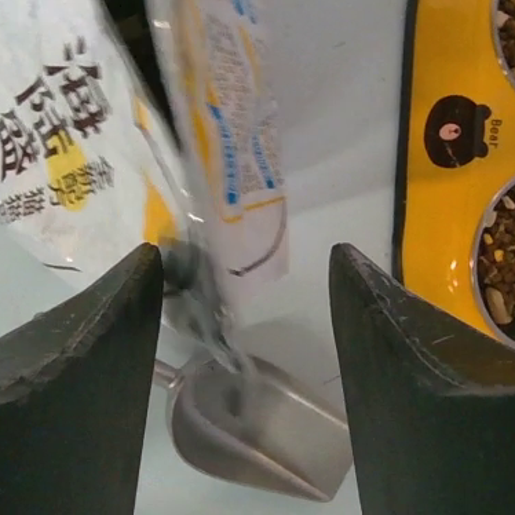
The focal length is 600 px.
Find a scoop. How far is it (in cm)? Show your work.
Pixel: (259, 433)
Edges: (235, 483), (266, 363)
Apparent size = sqrt((266 - 235)**2 + (483 - 363)**2) = 124 px
Actual size ~ 8.5 cm
Distance from the camera = focal length * actual size / apparent size = 600 * 8.5 / 124 = 41.1 cm
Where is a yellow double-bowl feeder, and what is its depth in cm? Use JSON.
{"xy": [482, 137], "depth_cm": 40.7}
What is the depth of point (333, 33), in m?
0.427
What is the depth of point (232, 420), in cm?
40.1
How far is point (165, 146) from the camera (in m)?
0.152
